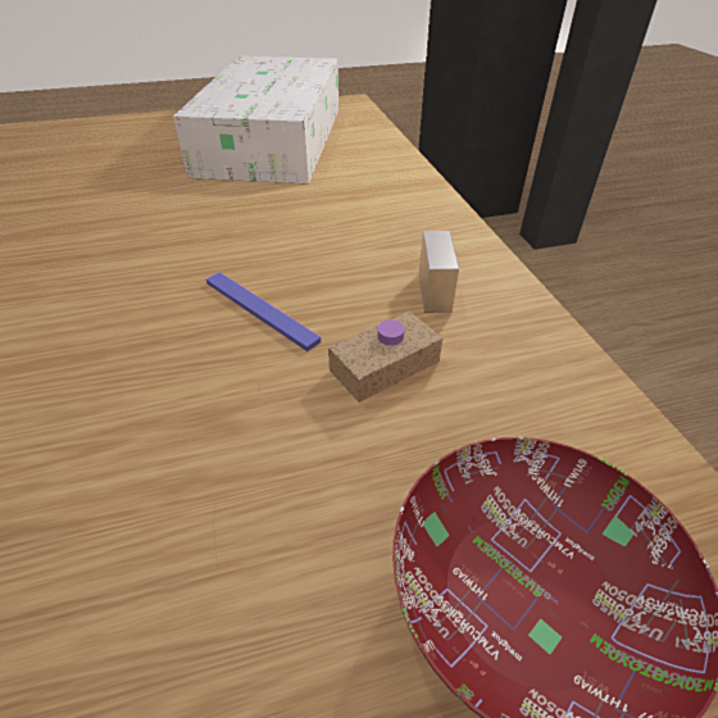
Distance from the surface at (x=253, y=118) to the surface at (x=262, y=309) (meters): 0.257
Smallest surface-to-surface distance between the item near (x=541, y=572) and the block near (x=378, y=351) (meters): 0.085
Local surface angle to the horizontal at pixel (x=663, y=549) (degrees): 57
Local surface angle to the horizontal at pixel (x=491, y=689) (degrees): 39
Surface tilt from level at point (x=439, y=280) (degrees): 90
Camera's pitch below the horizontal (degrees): 43
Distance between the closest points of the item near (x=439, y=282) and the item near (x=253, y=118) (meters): 0.212
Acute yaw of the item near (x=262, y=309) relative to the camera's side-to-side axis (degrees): 43
